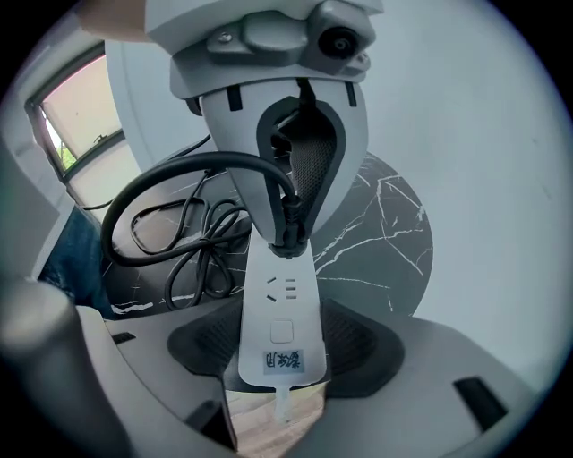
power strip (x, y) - x=279, y=313
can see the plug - Yes.
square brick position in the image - Not found.
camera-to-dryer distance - Dryer not found.
